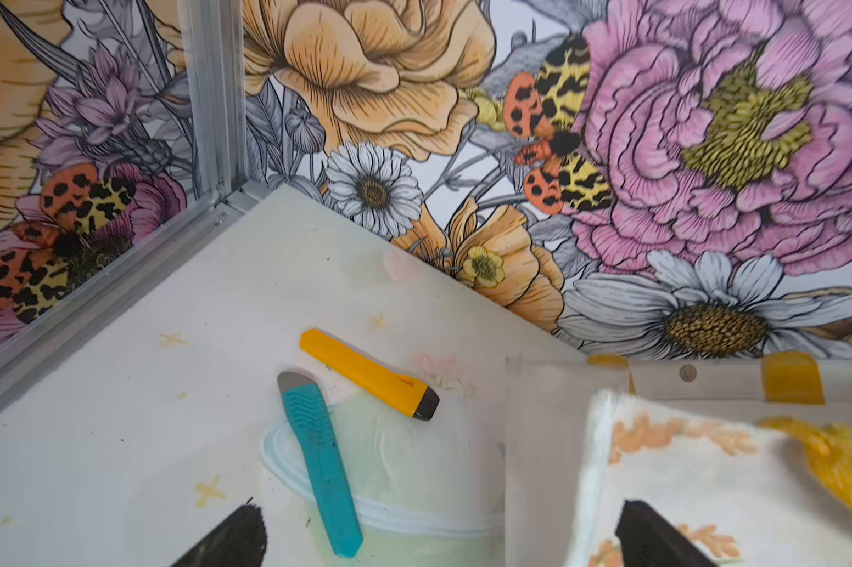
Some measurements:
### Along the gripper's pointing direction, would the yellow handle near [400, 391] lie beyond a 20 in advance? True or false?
false

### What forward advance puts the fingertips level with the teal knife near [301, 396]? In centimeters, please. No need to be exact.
20 cm

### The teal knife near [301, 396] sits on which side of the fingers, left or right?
left

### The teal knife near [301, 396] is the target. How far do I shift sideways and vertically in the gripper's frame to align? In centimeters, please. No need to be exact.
left 13 cm, then down 12 cm

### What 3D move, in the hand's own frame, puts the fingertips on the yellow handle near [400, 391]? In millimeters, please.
left 45 mm, then down 138 mm, then forward 234 mm

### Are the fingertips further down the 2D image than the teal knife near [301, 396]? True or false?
true

